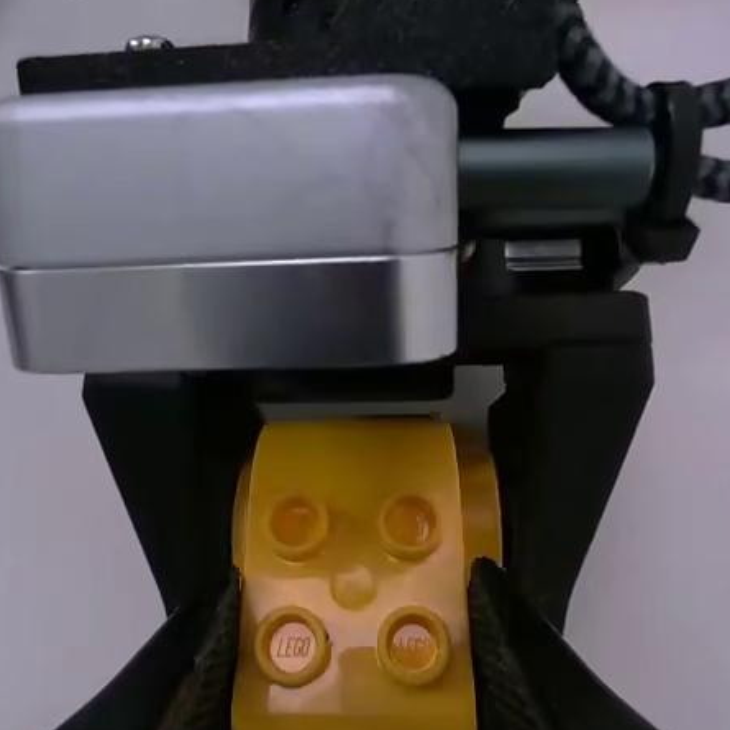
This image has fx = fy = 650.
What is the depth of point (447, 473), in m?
0.096
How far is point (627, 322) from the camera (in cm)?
10.3
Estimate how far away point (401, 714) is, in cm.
8.1
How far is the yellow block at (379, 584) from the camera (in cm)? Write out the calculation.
True size: about 3.1 cm
Opposite edges: (243, 584), (465, 584)
Apparent size = 465 - 243 = 222 px
Distance from the camera = focal length * true size / apparent size = 650 * 3.1 / 222 = 9.1 cm
